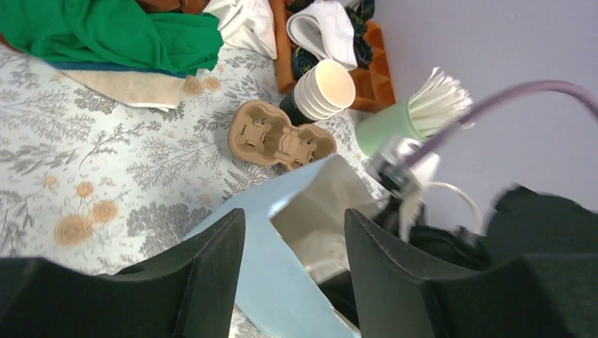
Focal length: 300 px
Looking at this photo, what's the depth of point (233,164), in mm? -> 544 mm
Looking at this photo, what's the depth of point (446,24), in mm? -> 733 mm
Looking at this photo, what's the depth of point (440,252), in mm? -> 243 mm
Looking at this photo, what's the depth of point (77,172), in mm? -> 407 mm
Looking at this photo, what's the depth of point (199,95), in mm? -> 540 mm
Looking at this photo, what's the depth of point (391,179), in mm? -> 226 mm
